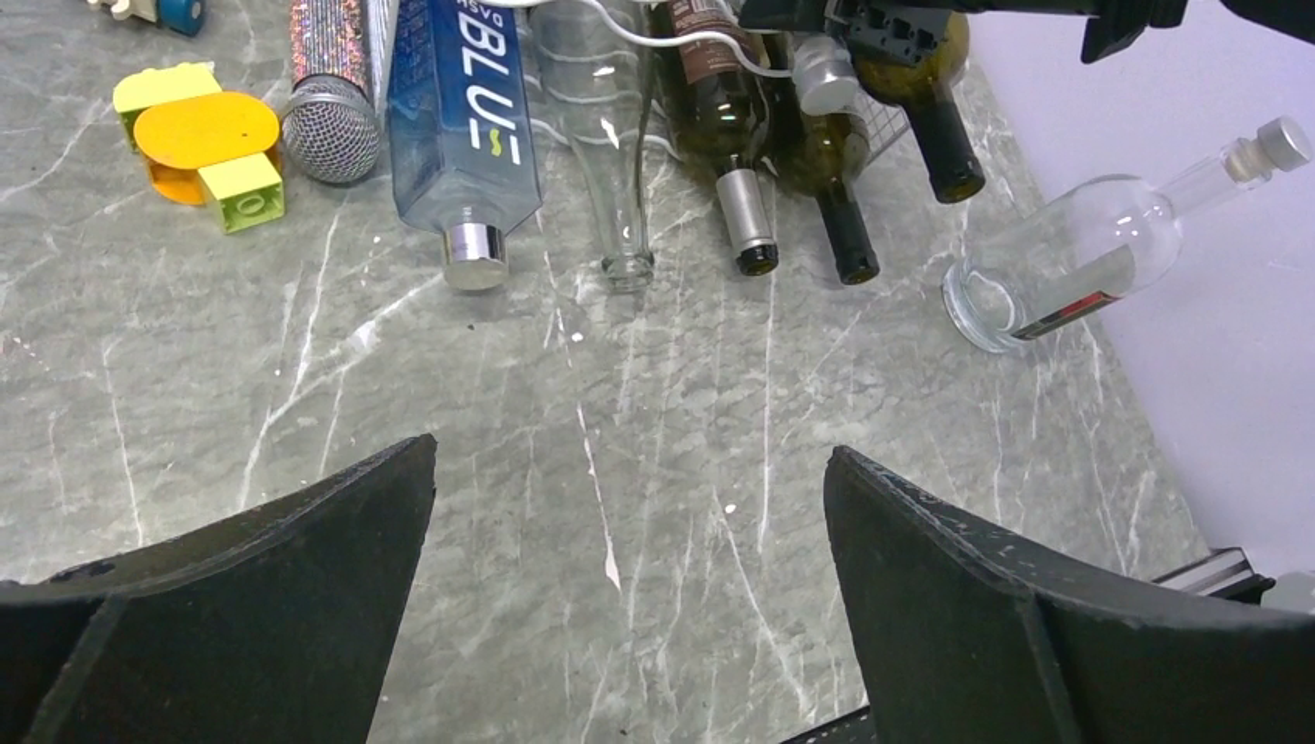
**Which way in the image, up or down, should the robot move the dark green wine bottle @ 714,101 to put it at the silver cap @ 476,270?**
down

**To reach the blue bottle @ 458,115 in this image, which way should the silver cap @ 476,270 go vertically?**
up

**Which side of the image would the dark green wine bottle @ 714,101 move toward on its way to the silver cap @ 476,270, the left or the right?**
left

**Is the silver cap @ 476,270 too wide for the fingers, given they open to 0.5 inches?**
yes

**With the dark green wine bottle @ 714,101 as the goal, is the required motion of the blue bottle @ 458,115 to the left or to the right in the image?**
right

